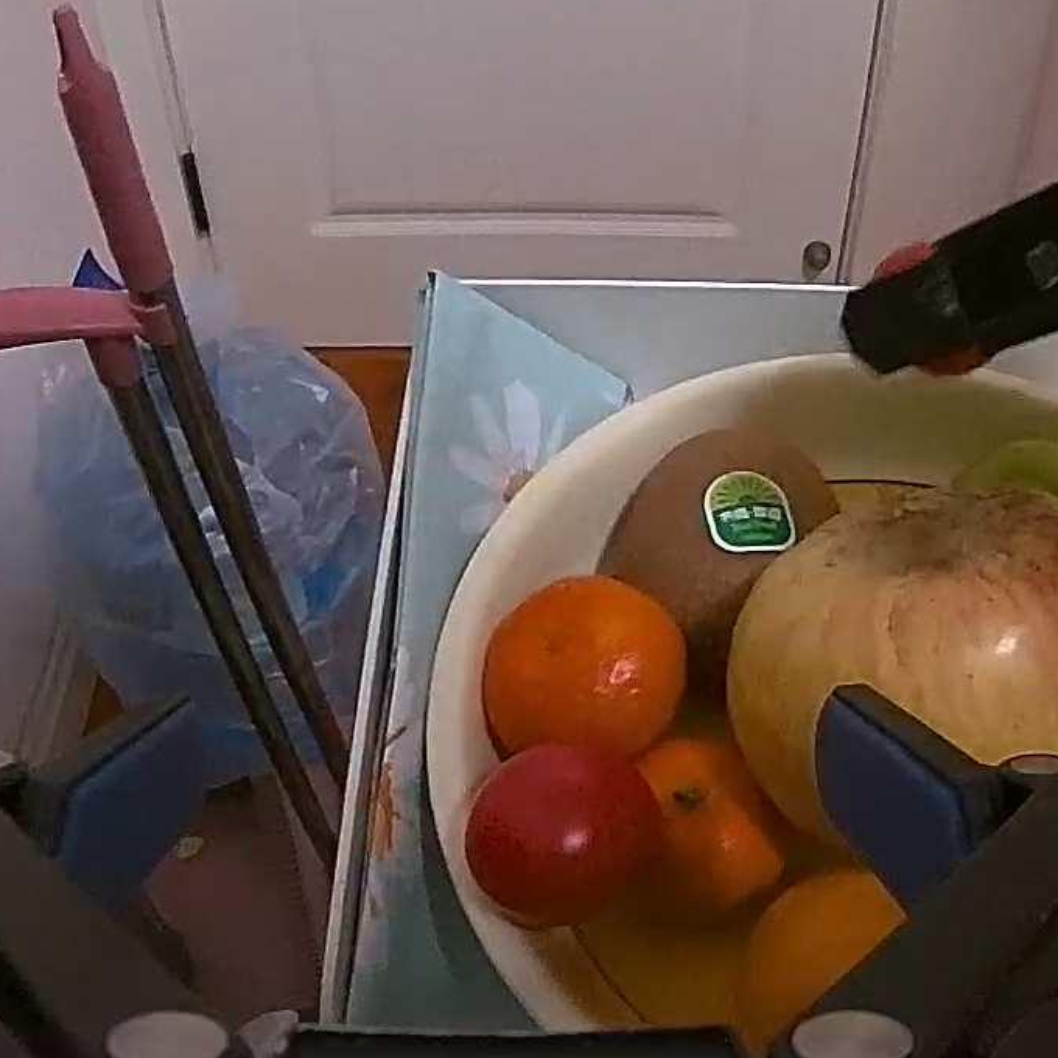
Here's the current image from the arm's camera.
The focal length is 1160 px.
Q1. Does a tool sliding straight from the round red fruit seen at (565, 831) to the kiwi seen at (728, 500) move toward the image's right edge?
A1. yes

Q2. Taking image rows numbered from the top, is the row of the kiwi minus the row of the round red fruit seen at (565, 831) positive or negative?
A2. negative

Q3. To keep the kiwi in view, which half of the photo should you cover, the right or left?
A3. left

